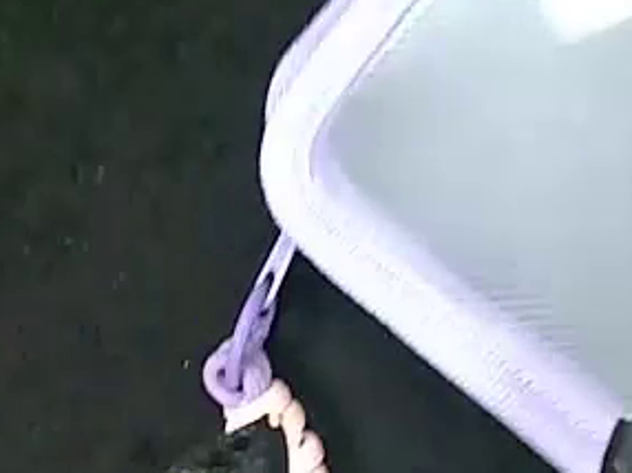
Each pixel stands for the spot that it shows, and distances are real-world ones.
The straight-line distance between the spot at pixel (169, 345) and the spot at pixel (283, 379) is 2.5 centimetres.
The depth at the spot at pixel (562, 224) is 19.9 centimetres.
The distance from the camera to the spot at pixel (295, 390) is 21.3 centimetres.
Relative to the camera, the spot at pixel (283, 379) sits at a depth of 21.3 centimetres.
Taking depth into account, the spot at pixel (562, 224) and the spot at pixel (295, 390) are 6.6 centimetres apart.
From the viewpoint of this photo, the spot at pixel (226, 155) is 20.7 centimetres away.
